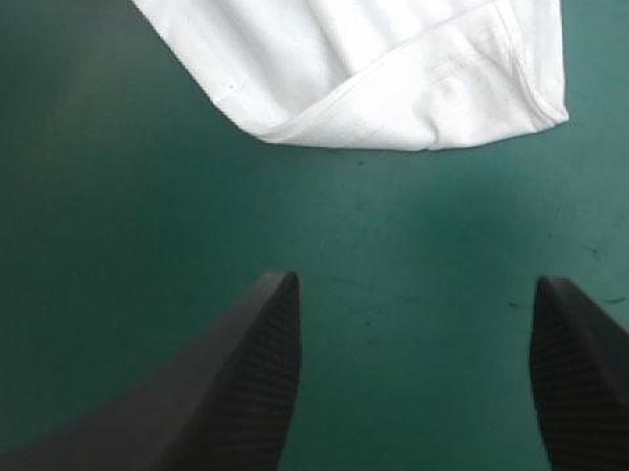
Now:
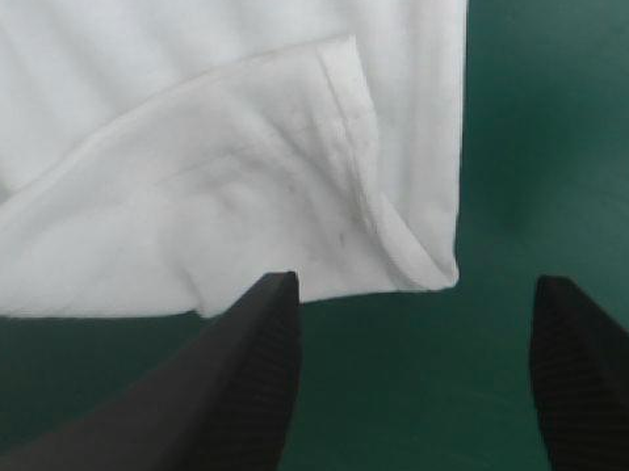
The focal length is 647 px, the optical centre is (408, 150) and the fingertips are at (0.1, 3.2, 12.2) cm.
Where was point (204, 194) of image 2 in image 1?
[435, 84]
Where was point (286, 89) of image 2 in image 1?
[478, 21]
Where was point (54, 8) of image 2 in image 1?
out of view
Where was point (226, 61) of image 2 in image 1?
[448, 18]
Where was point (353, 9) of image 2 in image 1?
out of view
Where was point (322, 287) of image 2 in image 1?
[496, 130]
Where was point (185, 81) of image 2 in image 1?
[428, 29]
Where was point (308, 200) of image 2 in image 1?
[488, 84]
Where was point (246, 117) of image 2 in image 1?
[457, 39]
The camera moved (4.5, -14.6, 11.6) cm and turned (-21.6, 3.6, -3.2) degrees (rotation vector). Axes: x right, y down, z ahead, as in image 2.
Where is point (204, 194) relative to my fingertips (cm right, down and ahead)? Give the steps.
Same point in image 1: (435, 84)
Lens distortion: small
With the camera's turn undone = (435, 84) rotated by (21.6, -3.6, 3.2) degrees = (406, -185)
Parallax in y = -185 − 194 = -379 px
Pixels from centre = -185 − 150 = -335 px
Depth = (focal length × move down − pixels from centre × move ahead) ÷ parallax = (647 × (-14.6) − (-335) × 11.6) ÷ (-379) = (-9446.2 − (-3886)) ÷ (-379) = -5560.2 ÷ (-379) = 14.7 cm
Right of the camera = (x − centre x) × depth ÷ focal length = (204 − 408) × 14.7 ÷ 647 = -4.6 cm
Down from the camera = (y − centre y) × depth ÷ focal length = (194 − 150) × 14.7 ÷ 647 = 1.0 cm
From the fingertips = (right, down, depth) − fingertips = (-4.6, 1.0, 14.7) − (0.1, 3.2, 12.2) = (-4.7, -2.2, 2.5) cm
Is that point where the fingertips would close? no
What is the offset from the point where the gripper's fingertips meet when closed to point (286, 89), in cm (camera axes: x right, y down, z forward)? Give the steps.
Same point in image 1: (478, 21)
Lens distortion: small
With the camera's turn undone = (478, 21) rotated by (21.6, -3.6, 3.2) degrees = (461, -262)
Parallax in y = -262 − 89 = -351 px
Pixels from centre = -262 − 150 = -412 px
Depth = (focal length × move down − pixels from centre × move ahead) ÷ parallax = (647 × (-14.6) − (-412) × 11.6) ÷ (-351) = (-9446.2 − (-4779.2)) ÷ (-351) = -4667 ÷ (-351) = 13.3 cm
Right of the camera = (x − centre x) × depth ÷ focal length = (286 − 408) × 13.3 ÷ 647 = -2.5 cm
Down from the camera = (y − centre y) × depth ÷ focal length = (89 − 150) × 13.3 ÷ 647 = -1.3 cm
From the fingertips = (right, down, depth) − fingertips = (-2.5, -1.3, 13.3) − (0.1, 3.2, 12.2) = (-2.6, -4.5, 1.1) cm
Is that point where the fingertips would close? no
